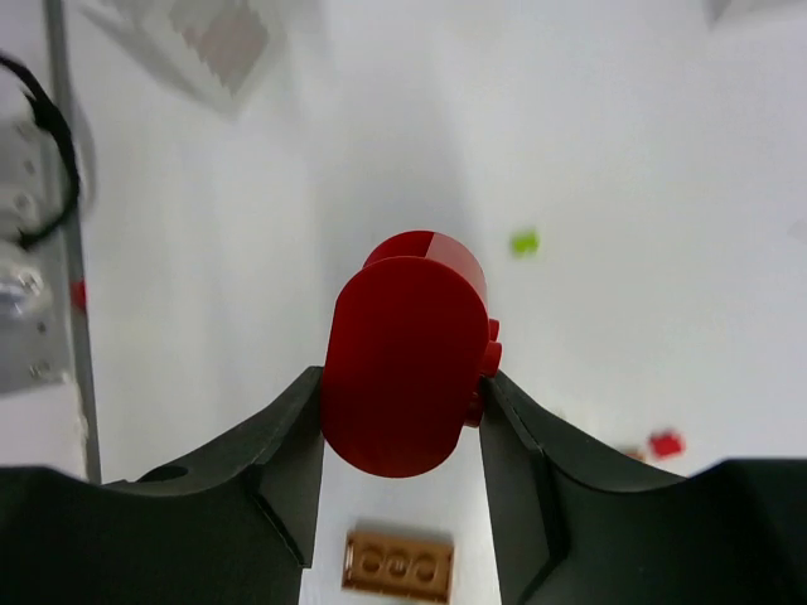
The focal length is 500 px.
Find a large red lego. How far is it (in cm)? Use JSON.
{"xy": [406, 359], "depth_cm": 12.1}
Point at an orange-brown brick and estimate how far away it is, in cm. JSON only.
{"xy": [399, 564], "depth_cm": 28.7}
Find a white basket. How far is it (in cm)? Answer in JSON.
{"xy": [208, 38], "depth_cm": 29.5}
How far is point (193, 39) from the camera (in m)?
0.29
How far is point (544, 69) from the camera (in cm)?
32.8
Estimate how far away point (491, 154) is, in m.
0.32
